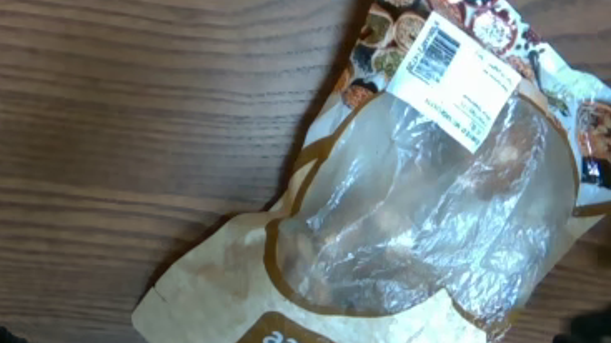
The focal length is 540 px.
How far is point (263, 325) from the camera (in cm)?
22.7
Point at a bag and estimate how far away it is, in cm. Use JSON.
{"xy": [332, 312], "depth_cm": 22.1}
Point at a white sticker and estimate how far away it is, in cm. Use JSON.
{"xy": [453, 80], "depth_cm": 21.6}
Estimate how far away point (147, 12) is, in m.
0.25
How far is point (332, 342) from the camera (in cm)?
22.4
